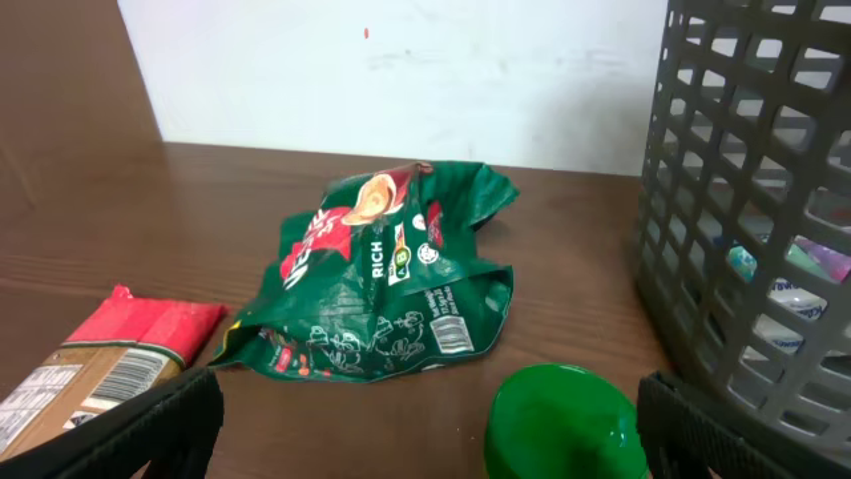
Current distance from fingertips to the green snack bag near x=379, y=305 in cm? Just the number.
18.0
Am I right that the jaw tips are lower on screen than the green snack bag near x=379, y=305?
yes
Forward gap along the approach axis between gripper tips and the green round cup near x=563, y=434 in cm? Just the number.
5.5
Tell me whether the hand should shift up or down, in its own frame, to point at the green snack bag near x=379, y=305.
down
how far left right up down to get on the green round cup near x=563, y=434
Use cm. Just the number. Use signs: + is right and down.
(5.7, 8.0)
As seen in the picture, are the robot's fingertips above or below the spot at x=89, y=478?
above
